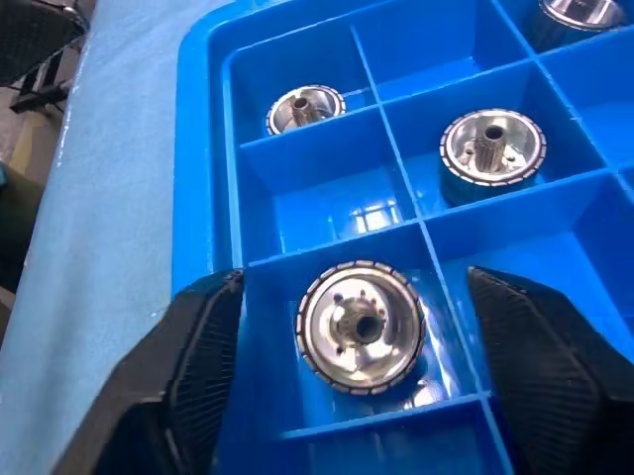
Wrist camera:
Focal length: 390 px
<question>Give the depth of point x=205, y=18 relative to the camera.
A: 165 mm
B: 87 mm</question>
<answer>A</answer>
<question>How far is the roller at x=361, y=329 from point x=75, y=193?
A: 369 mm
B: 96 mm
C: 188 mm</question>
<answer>C</answer>
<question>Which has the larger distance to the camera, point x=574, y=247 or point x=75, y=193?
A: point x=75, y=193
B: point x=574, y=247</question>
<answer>A</answer>
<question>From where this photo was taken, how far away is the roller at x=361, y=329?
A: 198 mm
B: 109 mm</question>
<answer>B</answer>
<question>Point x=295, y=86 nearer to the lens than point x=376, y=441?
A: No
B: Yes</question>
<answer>A</answer>
